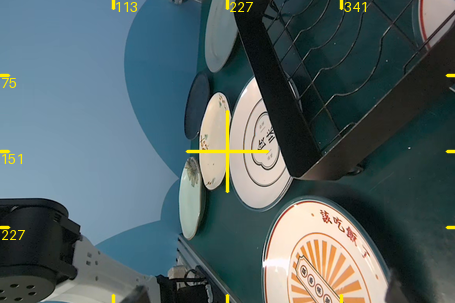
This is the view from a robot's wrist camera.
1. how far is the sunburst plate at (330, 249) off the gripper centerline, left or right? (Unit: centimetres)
Measured left/right from the fingertips, the sunburst plate at (330, 249) sits 7.6 centimeters to the right.
